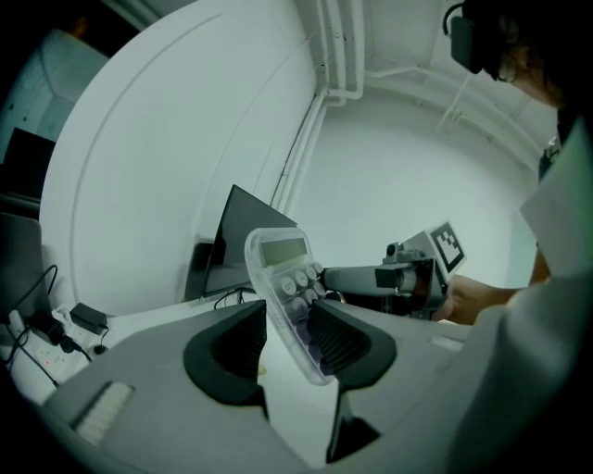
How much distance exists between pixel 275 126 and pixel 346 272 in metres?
1.003

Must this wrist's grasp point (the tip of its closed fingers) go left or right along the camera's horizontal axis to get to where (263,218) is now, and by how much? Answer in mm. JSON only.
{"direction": "left", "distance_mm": 139}

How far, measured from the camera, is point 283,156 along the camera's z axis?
100.5cm

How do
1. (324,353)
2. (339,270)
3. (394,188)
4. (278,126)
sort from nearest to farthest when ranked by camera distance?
(324,353) → (339,270) → (278,126) → (394,188)

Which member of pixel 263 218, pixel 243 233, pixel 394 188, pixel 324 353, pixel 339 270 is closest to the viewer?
pixel 324 353

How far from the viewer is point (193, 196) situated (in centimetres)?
46.1

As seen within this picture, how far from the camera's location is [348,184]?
1232mm

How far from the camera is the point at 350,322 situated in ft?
0.237

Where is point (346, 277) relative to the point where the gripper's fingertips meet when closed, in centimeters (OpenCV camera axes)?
(4.6, -0.9, 3.1)

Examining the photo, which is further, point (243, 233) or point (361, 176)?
point (361, 176)

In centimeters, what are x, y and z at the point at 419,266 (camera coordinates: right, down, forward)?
(14.7, 3.6, 13.2)

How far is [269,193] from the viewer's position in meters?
0.992

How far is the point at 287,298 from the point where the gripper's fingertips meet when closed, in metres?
0.018

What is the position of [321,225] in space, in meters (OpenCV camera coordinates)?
(0.235, -0.096, 1.255)

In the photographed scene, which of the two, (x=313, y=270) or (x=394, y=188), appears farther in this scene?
(x=394, y=188)

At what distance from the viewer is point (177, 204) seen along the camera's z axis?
0.408 m

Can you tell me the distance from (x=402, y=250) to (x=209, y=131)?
0.697 meters

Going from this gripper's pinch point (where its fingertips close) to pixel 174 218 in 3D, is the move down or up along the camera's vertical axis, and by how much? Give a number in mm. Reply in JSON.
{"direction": "up", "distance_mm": 115}

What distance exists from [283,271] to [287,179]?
100.9cm

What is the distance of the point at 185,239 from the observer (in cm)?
47.5

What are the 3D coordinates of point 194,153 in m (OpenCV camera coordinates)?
(-0.369, -0.303, 0.399)

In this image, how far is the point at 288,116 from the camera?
2.800ft

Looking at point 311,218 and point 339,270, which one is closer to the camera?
point 339,270

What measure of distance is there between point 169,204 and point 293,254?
507 mm

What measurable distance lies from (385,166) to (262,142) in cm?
119.7

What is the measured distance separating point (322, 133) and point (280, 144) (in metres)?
0.778

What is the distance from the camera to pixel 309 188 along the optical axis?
1.306m
